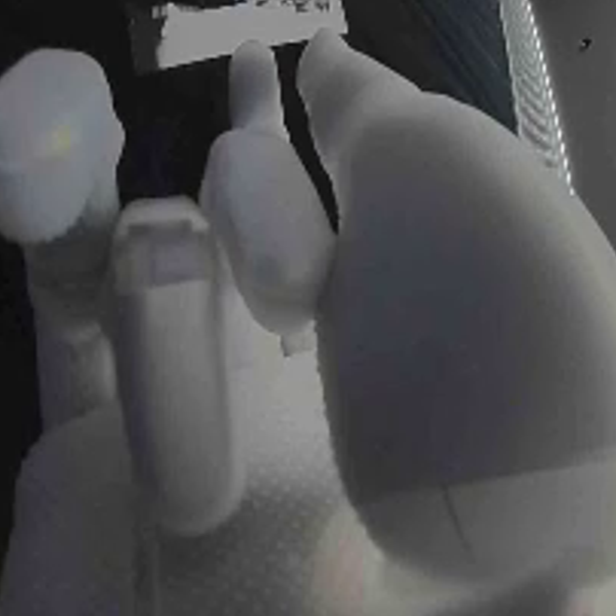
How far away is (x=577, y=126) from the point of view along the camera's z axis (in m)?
1.49

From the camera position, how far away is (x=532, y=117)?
1687 mm

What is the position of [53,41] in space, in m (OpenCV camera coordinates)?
(-0.464, -0.340, 0.577)

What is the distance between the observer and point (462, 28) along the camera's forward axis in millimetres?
1661

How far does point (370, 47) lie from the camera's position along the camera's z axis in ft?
3.79

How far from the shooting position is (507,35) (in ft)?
6.73

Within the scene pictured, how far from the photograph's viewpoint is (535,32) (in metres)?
1.88

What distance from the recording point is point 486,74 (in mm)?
1678

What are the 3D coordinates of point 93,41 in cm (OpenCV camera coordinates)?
(-41.2, -36.5, 62.7)

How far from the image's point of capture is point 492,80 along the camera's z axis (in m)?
1.71

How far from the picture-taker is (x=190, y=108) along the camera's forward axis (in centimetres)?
74.9
